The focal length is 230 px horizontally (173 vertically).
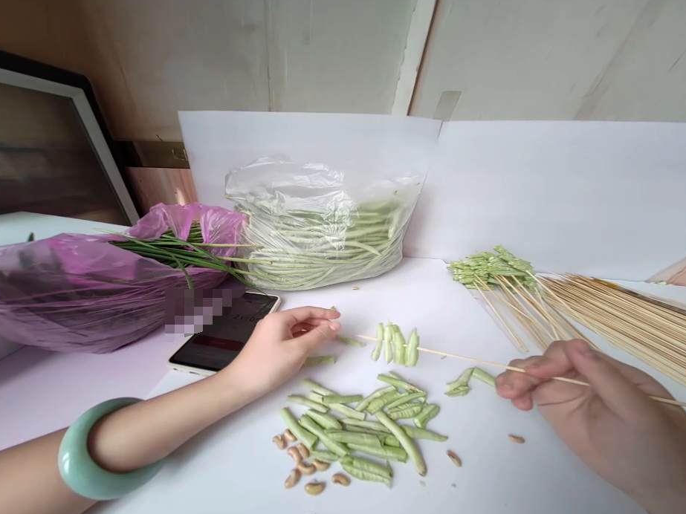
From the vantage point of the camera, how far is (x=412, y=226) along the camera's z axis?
53.9cm

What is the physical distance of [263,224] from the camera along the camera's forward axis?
0.351 meters

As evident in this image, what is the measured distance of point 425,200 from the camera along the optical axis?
1.626 ft

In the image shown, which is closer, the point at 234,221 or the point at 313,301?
the point at 234,221

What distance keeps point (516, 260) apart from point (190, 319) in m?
0.529

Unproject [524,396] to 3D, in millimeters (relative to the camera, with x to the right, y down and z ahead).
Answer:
(127, 133, 184)

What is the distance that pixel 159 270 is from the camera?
21.5 cm

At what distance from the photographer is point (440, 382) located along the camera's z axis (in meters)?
0.263

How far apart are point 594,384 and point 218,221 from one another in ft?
1.368

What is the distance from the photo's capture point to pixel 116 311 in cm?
21.3

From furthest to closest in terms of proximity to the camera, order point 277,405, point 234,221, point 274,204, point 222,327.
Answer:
point 274,204 > point 234,221 > point 222,327 > point 277,405

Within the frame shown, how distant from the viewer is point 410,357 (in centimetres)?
21.4

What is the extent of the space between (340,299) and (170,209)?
352 mm

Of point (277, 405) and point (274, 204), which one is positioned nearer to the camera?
point (277, 405)

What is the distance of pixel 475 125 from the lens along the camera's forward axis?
1.443 feet

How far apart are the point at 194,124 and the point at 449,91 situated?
465 mm

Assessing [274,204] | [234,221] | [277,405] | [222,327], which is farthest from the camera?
[274,204]

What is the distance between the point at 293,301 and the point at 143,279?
0.213 meters

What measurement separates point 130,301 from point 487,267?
0.520 m

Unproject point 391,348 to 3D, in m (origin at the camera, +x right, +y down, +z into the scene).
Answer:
(0.043, 0.113, 0.223)

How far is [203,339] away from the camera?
0.263 meters

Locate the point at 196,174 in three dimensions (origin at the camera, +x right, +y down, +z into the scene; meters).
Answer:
(-0.338, -0.253, 0.491)
